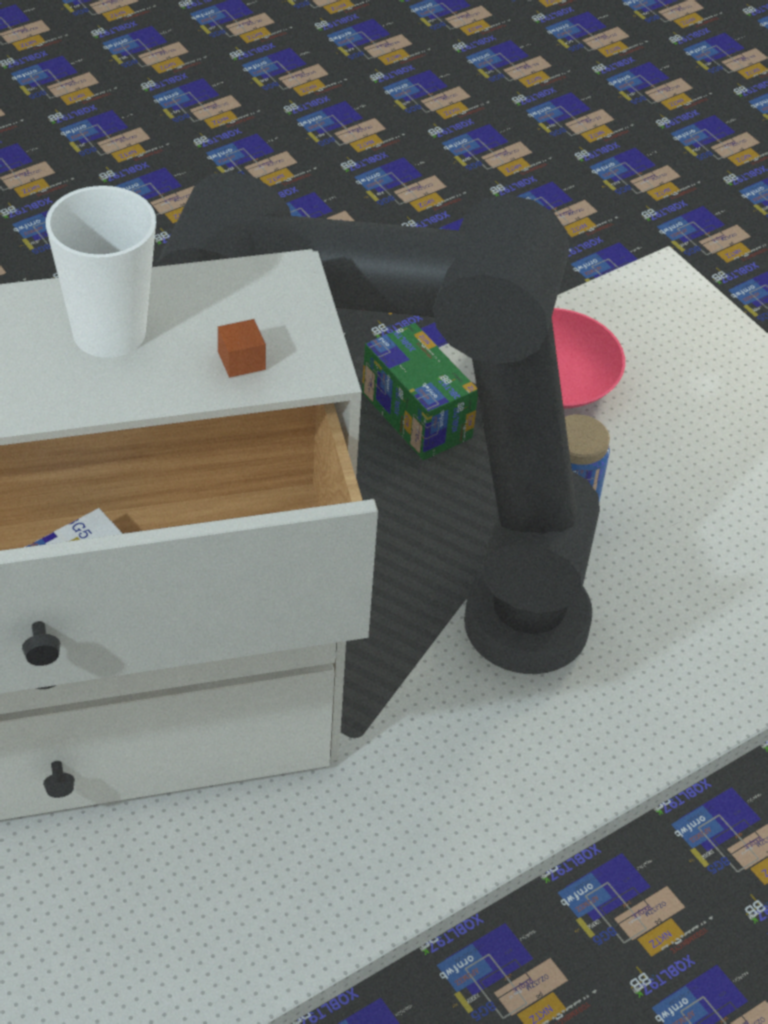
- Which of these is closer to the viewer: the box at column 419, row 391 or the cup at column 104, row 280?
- The cup is the nearer one.
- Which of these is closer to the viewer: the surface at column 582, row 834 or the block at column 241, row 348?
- The block at column 241, row 348 is the nearer one.
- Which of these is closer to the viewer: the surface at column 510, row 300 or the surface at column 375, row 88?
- The surface at column 510, row 300 is the nearer one.
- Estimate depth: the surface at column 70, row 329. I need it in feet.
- Approximately 4.8 ft.
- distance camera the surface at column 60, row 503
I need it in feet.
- It's about 5.1 ft away.
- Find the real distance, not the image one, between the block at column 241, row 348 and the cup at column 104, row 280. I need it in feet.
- Best guess: 0.4 ft.
